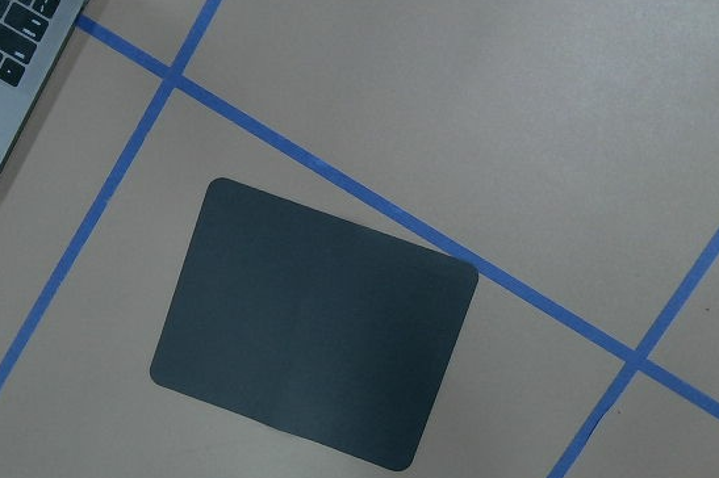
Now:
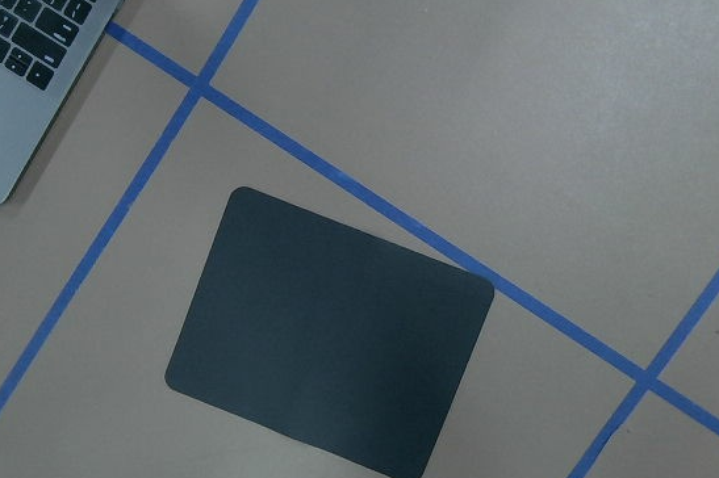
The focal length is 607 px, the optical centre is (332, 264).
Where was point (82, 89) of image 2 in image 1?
[54, 85]
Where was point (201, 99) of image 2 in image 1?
[175, 89]
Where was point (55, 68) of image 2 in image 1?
[26, 64]
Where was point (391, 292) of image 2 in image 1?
[373, 279]
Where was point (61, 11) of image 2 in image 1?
[29, 5]
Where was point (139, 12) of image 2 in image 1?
[109, 4]
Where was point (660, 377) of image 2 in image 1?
[650, 357]
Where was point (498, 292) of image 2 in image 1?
[482, 275]
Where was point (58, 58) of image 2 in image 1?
[28, 54]
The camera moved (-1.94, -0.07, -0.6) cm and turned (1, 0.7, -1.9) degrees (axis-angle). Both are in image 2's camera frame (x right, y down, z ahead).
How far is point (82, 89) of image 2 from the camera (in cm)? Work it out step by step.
Same point in image 1: (54, 85)
Lens distortion: small
Corrected for the turn = (54, 85) rotated by (-1, -0.7, 1.9) degrees = (52, 86)
Parallax in x = 52 - 82 = -30 px
Pixels from centre = 52 - 332 = -280 px
Depth = (focal length * move right - pixels from centre * move ahead) / parallax = (607 * (-1.94) - (-280) * (-0.6)) / (-30) = (-1177.58 - 168) / (-30) = -1345.58 / (-30) = 44.9 cm
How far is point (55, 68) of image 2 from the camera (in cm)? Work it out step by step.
Same point in image 1: (26, 64)
Lens distortion: small
Corrected for the turn = (26, 64) rotated by (-1, -0.7, 1.9) degrees = (25, 64)
Parallax in x = 25 - 55 = -30 px
Pixels from centre = 25 - 332 = -307 px
Depth = (focal length * move right - pixels from centre * move ahead) / parallax = (607 * (-1.94) - (-307) * (-0.6)) / (-30) = (-1177.58 - 184.2) / (-30) = -1361.78 / (-30) = 45.4 cm
